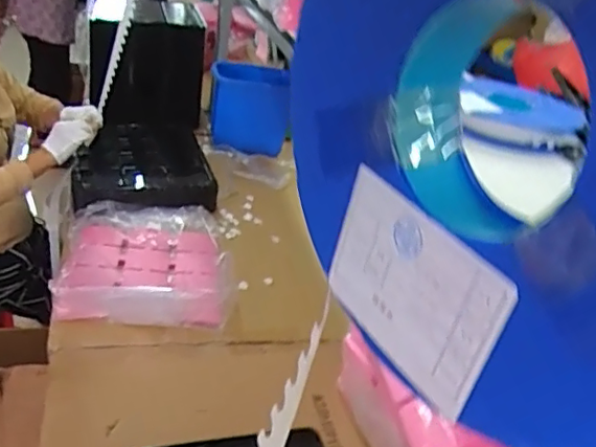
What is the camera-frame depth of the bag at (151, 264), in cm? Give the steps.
Edges: (53, 283), (230, 282)
Actual size across the view ~ 36.7 cm
Size in the image = sqrt((230 - 53)**2 + (283 - 282)**2) = 177 px
Focal length ~ 620 px
Depth = focal length * actual size / size in the image = 620 * 36.7 / 177 = 128.6 cm
